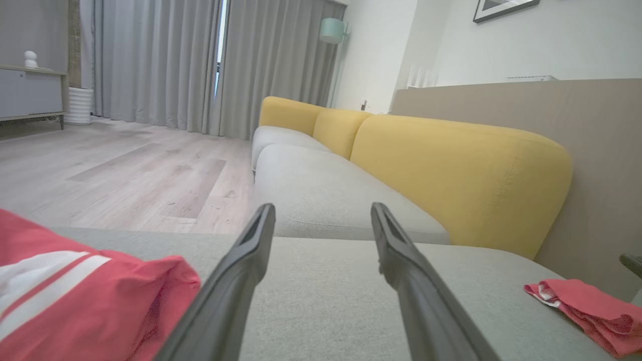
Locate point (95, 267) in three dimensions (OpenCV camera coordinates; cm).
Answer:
(-14.4, 4.8, 15.1)

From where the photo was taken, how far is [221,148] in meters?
2.617

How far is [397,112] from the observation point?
180.1 cm

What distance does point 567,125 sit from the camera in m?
0.792

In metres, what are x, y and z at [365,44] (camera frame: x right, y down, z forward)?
(0.447, -1.473, 2.428)

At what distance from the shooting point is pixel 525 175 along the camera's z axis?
67.2 centimetres

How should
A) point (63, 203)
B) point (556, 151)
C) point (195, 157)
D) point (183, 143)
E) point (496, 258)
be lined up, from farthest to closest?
point (183, 143), point (195, 157), point (63, 203), point (556, 151), point (496, 258)

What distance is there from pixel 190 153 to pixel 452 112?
2.057 metres

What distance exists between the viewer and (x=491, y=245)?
0.729 m

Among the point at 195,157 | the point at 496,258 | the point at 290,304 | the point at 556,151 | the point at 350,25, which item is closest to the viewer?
the point at 290,304

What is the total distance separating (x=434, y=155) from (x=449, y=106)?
579mm

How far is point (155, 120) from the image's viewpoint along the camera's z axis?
3079mm

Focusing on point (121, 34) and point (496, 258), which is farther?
point (121, 34)

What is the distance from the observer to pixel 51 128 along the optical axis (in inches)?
79.71

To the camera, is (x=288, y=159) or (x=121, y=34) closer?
(x=288, y=159)

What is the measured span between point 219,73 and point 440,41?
8.472ft

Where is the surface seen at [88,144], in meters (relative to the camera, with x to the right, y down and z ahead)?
(-1.794, -0.368, 1.815)

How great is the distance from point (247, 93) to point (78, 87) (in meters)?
1.725

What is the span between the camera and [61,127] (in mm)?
2014

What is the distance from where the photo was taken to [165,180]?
4.866 ft

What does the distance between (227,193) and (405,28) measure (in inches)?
67.72

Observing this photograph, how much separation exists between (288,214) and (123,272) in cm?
46.8

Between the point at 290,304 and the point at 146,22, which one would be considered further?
the point at 146,22
